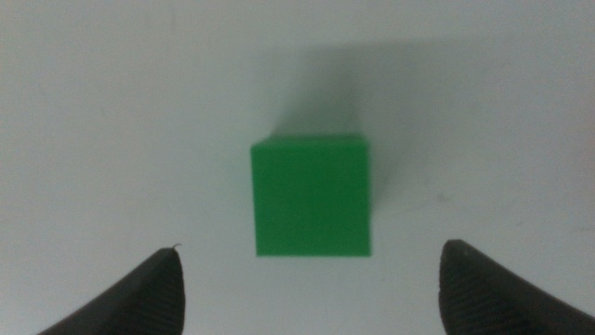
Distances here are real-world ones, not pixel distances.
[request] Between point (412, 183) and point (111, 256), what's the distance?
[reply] 0.173 m
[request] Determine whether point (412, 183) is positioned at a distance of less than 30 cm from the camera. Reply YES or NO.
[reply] YES
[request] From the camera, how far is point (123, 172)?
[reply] 0.233 m
